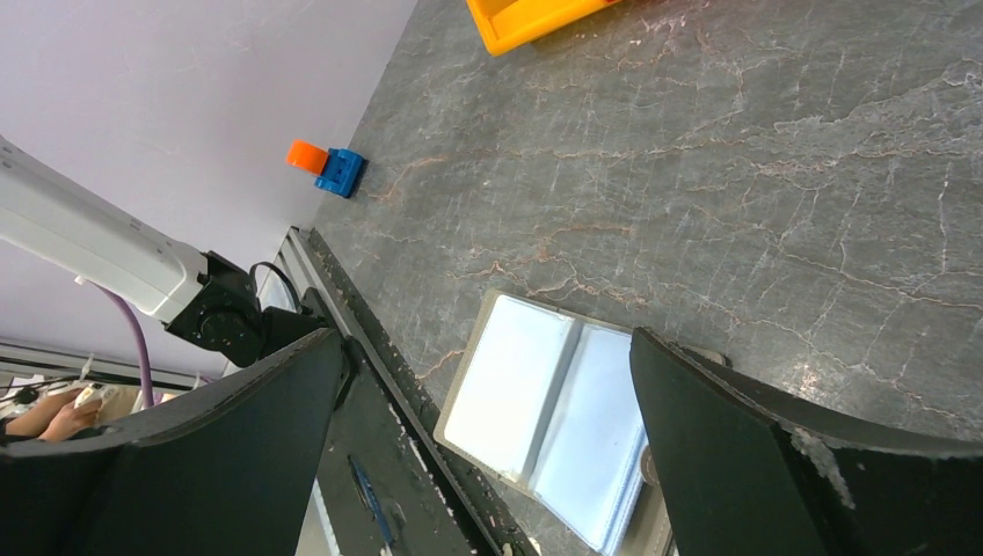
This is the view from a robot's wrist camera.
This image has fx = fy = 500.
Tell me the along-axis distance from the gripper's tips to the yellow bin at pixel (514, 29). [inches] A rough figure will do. roughly 12 inches
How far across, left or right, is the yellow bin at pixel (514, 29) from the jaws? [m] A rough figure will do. 0.02 metres right
